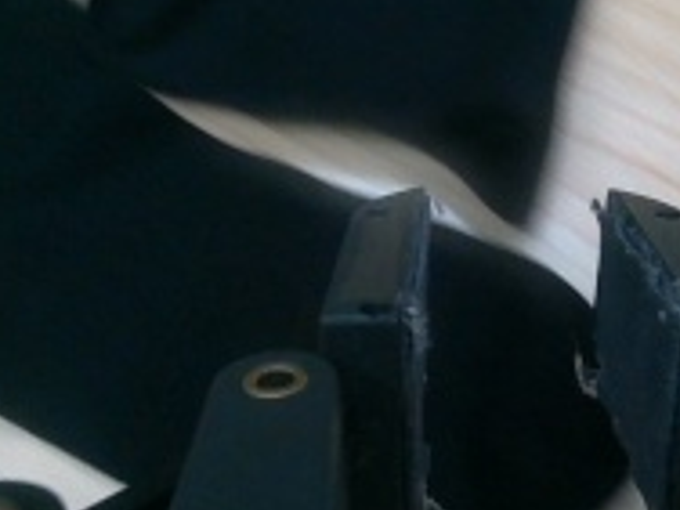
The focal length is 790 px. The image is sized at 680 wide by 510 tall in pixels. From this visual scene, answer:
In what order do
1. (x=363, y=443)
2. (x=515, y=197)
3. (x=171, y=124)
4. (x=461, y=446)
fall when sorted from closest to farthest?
1. (x=363, y=443)
2. (x=461, y=446)
3. (x=515, y=197)
4. (x=171, y=124)

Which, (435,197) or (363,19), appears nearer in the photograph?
(435,197)

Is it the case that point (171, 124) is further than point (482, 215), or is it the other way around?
point (171, 124)

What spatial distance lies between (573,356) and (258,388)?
0.362 feet

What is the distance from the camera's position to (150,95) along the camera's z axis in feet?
0.69

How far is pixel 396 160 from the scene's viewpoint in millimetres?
195

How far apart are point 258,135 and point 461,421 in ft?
0.29

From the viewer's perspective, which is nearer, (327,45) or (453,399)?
(453,399)

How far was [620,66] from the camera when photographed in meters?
0.20

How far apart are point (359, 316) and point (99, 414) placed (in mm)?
119

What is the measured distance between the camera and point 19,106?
0.699 ft

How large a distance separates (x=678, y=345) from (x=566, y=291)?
0.10 m

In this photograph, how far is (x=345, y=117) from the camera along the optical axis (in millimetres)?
201

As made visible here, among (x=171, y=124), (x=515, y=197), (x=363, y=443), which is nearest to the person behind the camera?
(x=363, y=443)

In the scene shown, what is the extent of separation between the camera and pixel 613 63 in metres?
0.20

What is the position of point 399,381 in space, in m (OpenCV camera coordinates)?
(0.006, 0.012, 0.076)

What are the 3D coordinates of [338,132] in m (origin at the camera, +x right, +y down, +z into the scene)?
(0.000, -0.031, 0.200)

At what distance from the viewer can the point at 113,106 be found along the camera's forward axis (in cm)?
21.0

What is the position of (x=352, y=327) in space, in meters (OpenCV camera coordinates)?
(0.001, 0.007, 0.075)

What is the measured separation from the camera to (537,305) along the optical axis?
0.561 feet

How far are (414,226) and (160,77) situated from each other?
13.8 centimetres

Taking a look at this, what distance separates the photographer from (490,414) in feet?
0.54

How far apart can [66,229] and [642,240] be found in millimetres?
148
